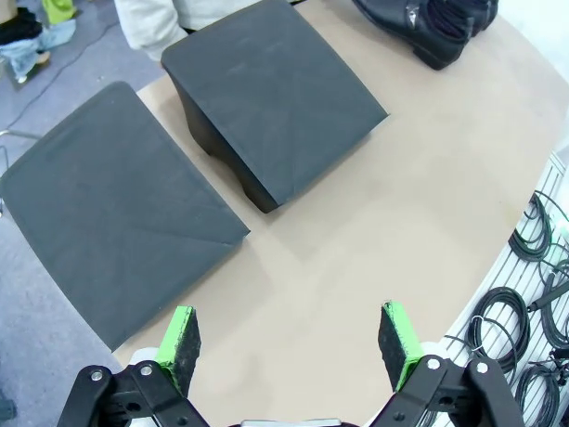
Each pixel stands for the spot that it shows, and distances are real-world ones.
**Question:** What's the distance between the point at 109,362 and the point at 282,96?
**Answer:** approximately 125.3 cm

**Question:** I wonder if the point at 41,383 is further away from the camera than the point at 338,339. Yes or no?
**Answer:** yes

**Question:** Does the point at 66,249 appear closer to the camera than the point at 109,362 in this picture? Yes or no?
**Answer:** yes

